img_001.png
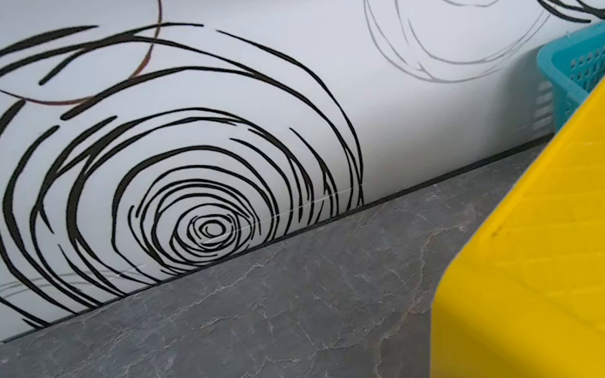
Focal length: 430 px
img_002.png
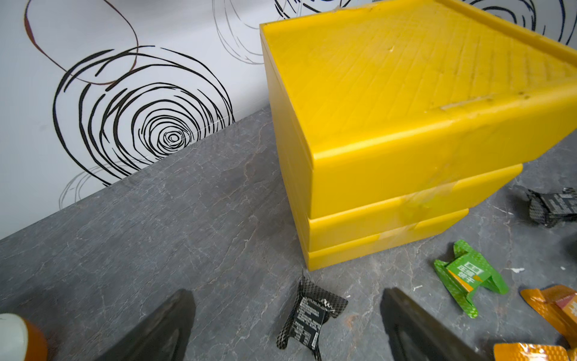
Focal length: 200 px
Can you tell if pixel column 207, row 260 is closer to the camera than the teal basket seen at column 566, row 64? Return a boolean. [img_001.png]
false
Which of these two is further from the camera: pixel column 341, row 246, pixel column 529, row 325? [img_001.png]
pixel column 341, row 246
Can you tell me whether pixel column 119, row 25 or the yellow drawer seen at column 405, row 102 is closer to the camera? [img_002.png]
the yellow drawer seen at column 405, row 102
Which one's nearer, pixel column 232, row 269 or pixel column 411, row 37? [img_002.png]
pixel column 411, row 37
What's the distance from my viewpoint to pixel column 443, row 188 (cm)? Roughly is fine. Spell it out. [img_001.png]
forty-two centimetres
